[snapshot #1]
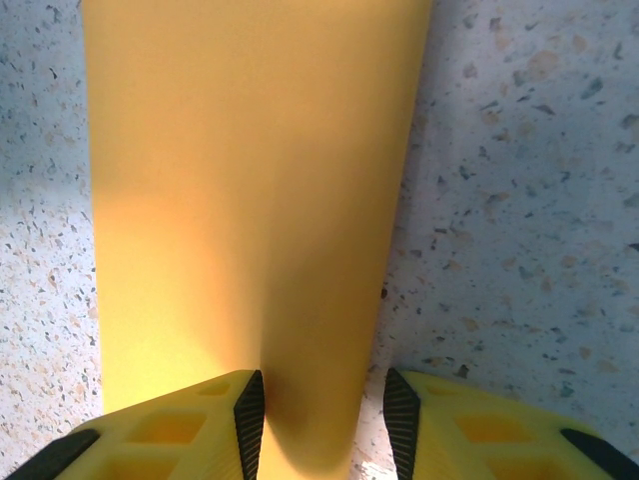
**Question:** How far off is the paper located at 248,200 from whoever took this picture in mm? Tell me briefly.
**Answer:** Depth: 91 mm.

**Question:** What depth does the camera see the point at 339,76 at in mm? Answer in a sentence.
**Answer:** The depth is 76 mm.

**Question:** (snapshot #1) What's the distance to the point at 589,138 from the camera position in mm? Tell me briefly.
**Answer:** 67 mm from the camera.

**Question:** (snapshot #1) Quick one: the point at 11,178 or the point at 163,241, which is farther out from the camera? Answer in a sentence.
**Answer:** It's the point at 11,178.

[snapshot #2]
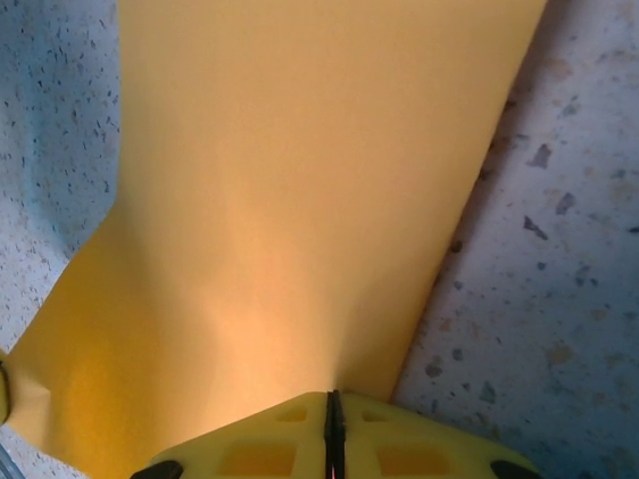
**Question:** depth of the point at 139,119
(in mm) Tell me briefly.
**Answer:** 116 mm or so.

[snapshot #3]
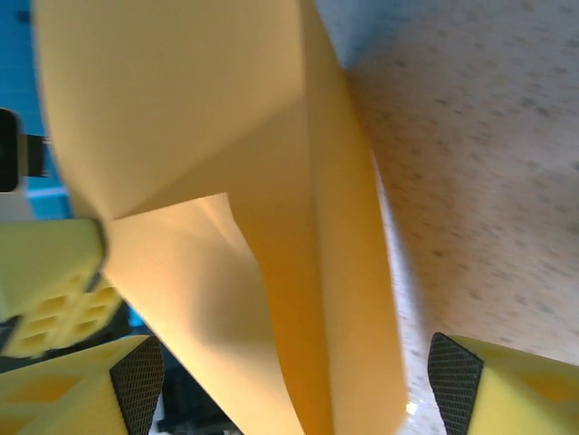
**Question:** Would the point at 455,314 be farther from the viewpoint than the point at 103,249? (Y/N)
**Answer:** Y

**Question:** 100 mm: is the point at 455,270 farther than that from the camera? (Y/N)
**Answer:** Y

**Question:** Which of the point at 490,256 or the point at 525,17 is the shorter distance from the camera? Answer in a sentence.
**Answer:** The point at 525,17 is in front.

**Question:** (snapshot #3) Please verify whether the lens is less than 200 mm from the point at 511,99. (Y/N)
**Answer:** Y

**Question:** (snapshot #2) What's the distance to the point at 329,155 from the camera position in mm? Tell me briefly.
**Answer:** Somewhere near 82 mm.

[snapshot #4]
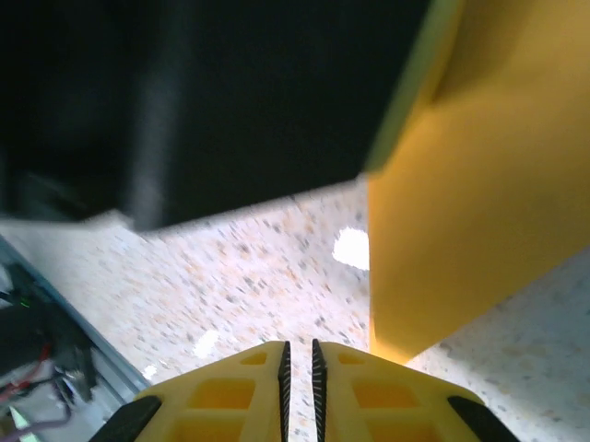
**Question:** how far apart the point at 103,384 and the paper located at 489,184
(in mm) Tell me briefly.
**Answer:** Estimated: 344 mm.

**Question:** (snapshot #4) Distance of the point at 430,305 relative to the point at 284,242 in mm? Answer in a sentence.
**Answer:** That's roughly 53 mm.

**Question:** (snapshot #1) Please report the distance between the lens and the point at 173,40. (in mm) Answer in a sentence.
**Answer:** The point at 173,40 sits about 91 mm away.

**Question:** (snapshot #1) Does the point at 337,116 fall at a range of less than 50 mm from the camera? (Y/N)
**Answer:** N

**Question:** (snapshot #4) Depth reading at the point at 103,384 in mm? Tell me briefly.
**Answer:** Close to 309 mm.

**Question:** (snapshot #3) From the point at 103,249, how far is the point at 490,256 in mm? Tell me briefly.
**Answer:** Estimated: 144 mm.

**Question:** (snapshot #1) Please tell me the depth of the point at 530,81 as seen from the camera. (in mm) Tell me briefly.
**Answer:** Looks like 68 mm.

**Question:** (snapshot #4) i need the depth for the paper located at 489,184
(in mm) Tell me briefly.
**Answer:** 81 mm.

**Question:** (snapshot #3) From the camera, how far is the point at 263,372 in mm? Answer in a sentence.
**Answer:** I'd estimate 98 mm.

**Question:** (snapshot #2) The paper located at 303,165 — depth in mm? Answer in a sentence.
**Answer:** I'd say 86 mm.

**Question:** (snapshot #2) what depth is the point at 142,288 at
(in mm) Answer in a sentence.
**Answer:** It's 133 mm away.

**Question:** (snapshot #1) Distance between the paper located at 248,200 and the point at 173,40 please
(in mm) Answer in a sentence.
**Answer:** It comes to 42 mm.

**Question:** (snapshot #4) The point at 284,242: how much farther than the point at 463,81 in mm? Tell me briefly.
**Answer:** 48 mm, approximately.

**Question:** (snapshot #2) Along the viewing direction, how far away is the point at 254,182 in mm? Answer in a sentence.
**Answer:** The depth is 95 mm.

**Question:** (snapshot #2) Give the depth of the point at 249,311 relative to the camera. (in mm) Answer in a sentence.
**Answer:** The depth is 104 mm.

